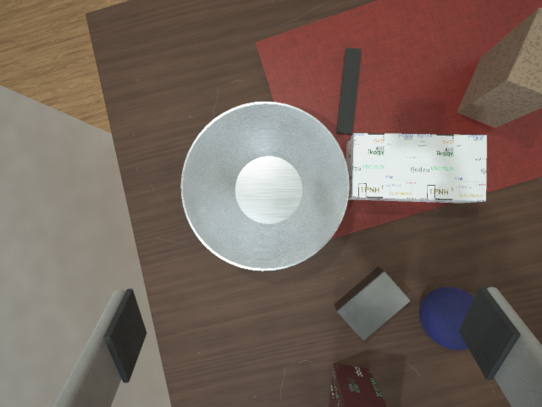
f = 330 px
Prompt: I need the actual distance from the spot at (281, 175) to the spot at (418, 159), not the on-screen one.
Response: 13.6 cm.

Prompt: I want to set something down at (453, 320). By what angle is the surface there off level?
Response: 24°.

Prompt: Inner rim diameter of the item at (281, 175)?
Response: 15.2 cm.

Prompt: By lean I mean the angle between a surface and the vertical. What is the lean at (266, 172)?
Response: 90°.

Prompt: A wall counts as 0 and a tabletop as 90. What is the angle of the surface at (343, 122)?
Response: 90°.

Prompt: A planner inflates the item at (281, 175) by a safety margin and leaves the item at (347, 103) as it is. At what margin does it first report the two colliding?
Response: 4.1 cm.

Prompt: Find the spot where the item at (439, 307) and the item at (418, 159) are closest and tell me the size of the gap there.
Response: 8.2 cm.

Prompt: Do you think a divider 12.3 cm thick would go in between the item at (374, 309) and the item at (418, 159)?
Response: No.

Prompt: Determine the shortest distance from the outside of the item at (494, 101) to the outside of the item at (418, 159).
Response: 2.9 cm.

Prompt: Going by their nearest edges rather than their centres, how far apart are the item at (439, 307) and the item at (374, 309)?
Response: 1.1 cm.

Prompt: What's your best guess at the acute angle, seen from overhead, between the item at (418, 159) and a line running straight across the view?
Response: 2°.

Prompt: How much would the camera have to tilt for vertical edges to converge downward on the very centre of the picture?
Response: 5°.

